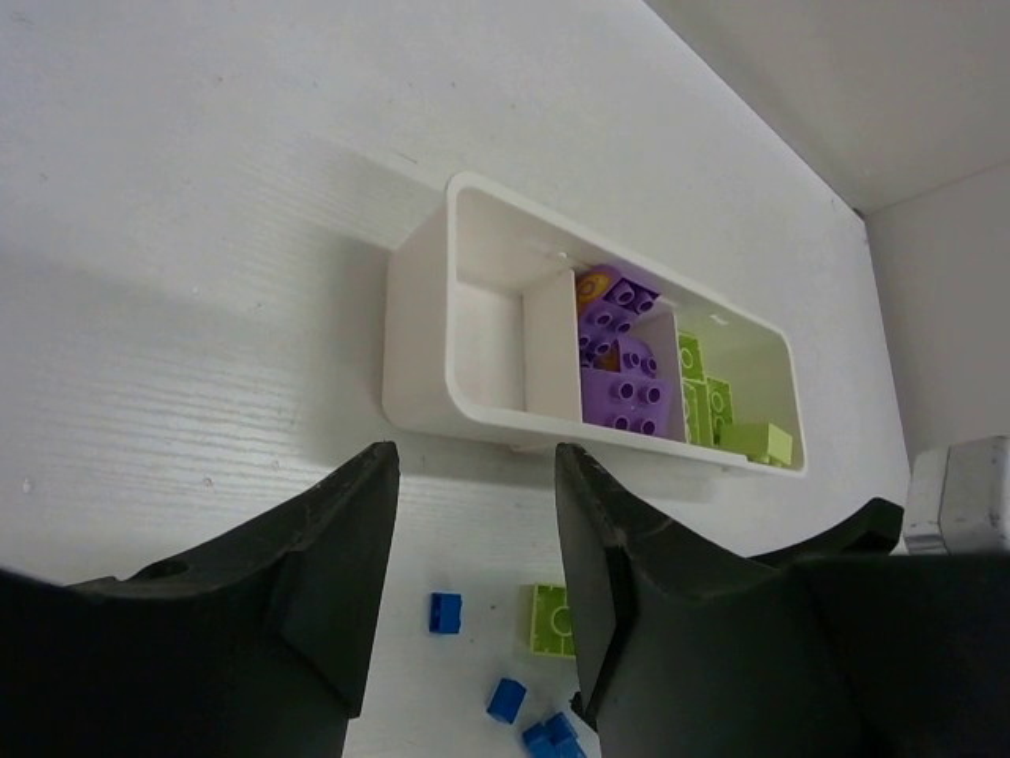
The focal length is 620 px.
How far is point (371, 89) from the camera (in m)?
0.294
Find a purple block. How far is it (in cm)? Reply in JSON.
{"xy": [619, 401], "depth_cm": 28.9}
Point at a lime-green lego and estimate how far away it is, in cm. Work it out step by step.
Position in the image: (763, 442)
Edge pixels: (722, 435), (790, 448)
Size in pixels = sqrt((790 - 722)^2 + (448 - 435)^2) = 69 px
Physical size ≈ 4.2 cm
Distance from the camera = focal length * physical size / size in pixels = 620 * 4.2 / 69 = 37.7 cm
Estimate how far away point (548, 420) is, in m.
0.235
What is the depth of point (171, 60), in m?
0.232
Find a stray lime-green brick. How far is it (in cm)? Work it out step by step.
Position in the image: (553, 638)
Edge pixels: (551, 586), (551, 654)
Size in pixels = 654 - 586 = 68 px
Physical size ≈ 2.9 cm
Distance from the camera = focal length * physical size / size in pixels = 620 * 2.9 / 68 = 26.4 cm
